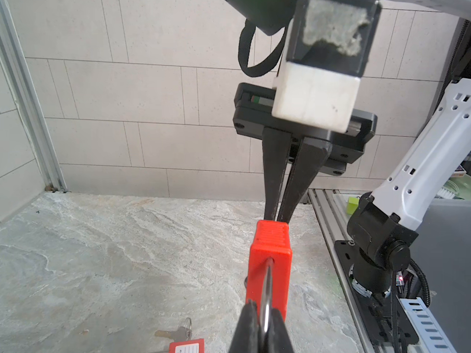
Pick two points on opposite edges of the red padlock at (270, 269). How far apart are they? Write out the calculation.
True size ≈ 2.1 cm
Endpoints: (248, 267), (290, 271)
Size in the image = sqrt((290 - 248)^2 + (271 - 267)^2) = 42 px
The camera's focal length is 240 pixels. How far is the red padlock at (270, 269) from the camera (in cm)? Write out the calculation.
Distance from the camera = focal length * true size / size in the image = 240 * 2.1 / 42 = 12.0 cm
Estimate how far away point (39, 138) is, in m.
0.632
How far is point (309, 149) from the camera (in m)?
0.165
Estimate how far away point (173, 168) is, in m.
0.701
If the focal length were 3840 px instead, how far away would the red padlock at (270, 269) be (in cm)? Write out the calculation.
Distance from the camera = focal length * true size / size in the image = 3840 * 2.1 / 42 = 192.0 cm
